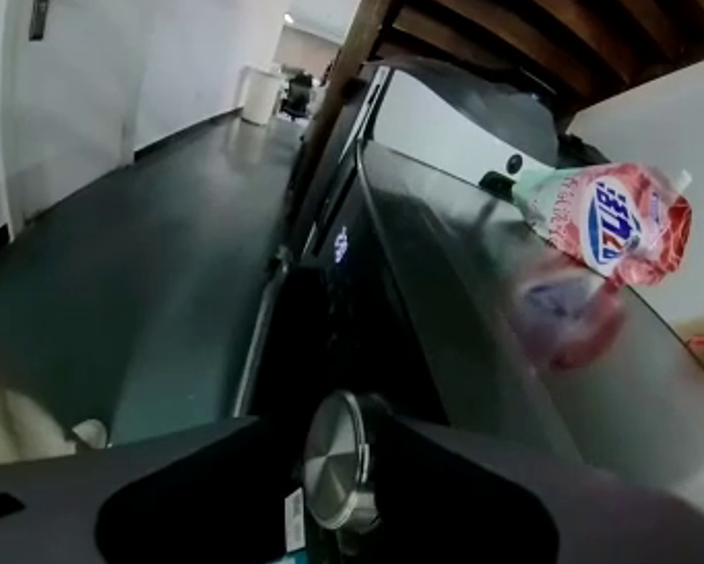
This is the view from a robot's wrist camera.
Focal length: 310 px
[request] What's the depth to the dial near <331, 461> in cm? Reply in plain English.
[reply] It's about 13.2 cm away.
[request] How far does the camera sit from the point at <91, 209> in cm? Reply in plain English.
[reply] The camera is 127.1 cm from the point at <91, 209>.
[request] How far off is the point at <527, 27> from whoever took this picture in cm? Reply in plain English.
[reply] Approximately 116.3 cm.
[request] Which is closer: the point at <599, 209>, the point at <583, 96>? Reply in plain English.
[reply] The point at <599, 209> is in front.
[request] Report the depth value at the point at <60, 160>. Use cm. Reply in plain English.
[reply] The camera is 108.0 cm from the point at <60, 160>.
